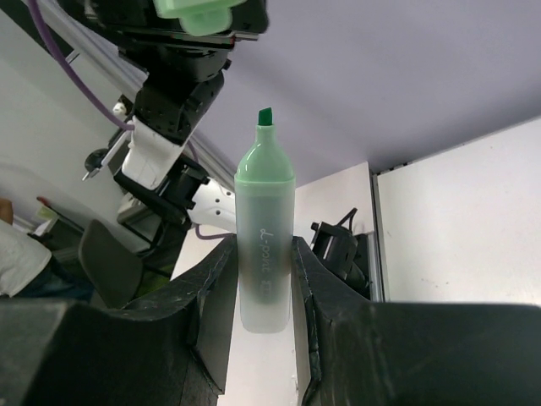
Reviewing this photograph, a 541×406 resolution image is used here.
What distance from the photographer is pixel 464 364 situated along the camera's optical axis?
0.100 feet

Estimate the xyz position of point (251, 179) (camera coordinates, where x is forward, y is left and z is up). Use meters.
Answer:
(0.127, 0.010, 0.008)

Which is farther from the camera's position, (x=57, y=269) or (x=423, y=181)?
(x=57, y=269)

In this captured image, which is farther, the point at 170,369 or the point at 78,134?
the point at 78,134

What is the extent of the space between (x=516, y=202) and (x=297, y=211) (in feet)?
1.405

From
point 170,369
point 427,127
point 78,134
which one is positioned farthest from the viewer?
point 78,134

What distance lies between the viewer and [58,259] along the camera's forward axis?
2.298 metres

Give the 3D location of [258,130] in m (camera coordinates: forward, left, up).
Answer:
(0.124, 0.007, 0.026)

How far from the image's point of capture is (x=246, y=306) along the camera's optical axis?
0.157 meters

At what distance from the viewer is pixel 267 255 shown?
0.140m

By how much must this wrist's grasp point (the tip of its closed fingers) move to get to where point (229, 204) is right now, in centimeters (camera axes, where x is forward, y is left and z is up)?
(36.3, 6.9, 1.3)

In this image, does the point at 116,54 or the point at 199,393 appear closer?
the point at 199,393

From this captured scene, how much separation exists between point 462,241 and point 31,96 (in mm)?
2688

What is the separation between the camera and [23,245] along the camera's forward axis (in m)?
1.812

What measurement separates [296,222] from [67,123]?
2.316 meters

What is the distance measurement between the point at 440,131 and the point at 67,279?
2.245 meters

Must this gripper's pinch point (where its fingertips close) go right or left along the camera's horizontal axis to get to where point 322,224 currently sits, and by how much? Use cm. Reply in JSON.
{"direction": "right", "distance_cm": 7.3}

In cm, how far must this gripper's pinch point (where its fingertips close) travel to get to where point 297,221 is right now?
61.5

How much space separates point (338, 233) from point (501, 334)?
0.472 meters

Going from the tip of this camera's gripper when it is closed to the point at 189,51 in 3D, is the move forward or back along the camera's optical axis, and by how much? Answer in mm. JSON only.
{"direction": "forward", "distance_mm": 77}

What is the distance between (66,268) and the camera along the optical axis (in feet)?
7.307

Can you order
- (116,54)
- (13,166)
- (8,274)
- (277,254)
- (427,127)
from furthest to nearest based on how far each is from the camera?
(13,166), (8,274), (427,127), (116,54), (277,254)

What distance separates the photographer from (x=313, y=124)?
0.691m

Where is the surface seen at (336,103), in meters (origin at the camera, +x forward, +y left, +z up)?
(0.647, -0.113, 0.189)

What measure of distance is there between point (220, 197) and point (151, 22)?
1.242ft

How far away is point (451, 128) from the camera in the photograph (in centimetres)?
65.0

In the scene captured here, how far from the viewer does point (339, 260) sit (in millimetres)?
480
